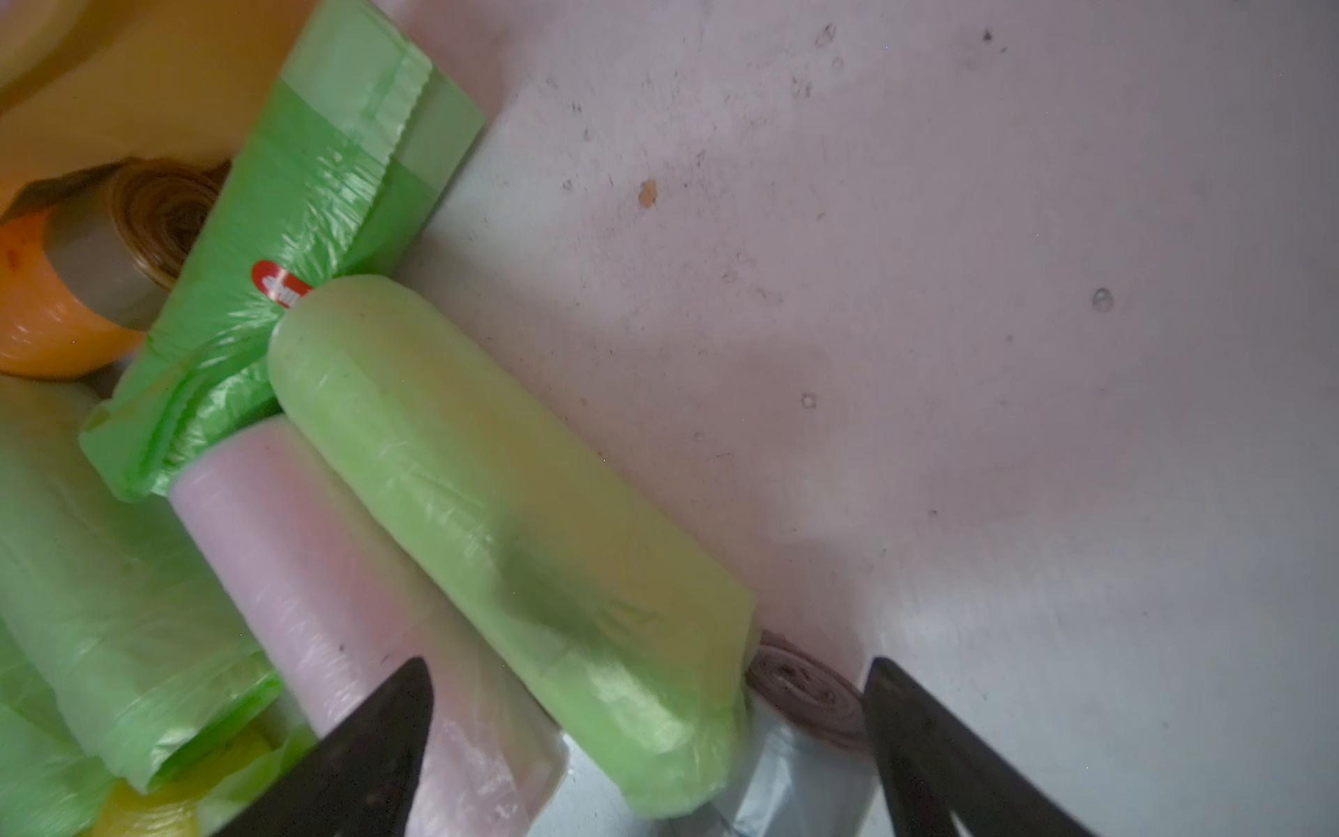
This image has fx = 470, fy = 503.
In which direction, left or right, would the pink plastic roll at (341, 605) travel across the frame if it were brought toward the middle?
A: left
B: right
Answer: B
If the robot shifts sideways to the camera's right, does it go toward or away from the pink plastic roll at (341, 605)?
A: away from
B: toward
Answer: A
